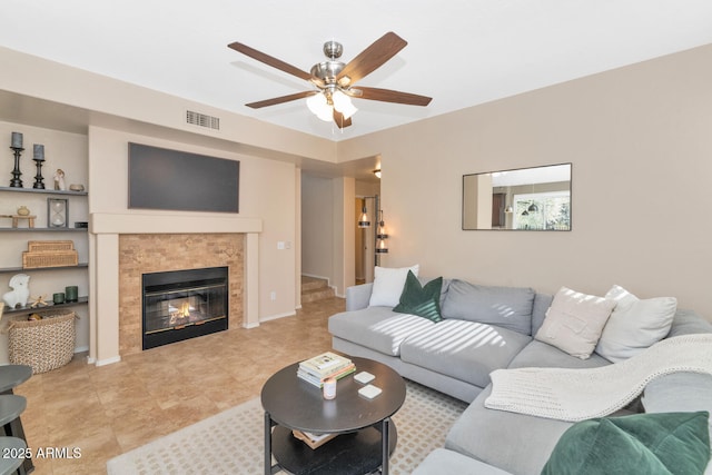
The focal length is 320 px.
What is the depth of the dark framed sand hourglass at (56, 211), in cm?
339.8
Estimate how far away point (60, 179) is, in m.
3.352
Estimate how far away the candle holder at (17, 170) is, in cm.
311.8
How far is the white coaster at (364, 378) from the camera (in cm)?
200.0
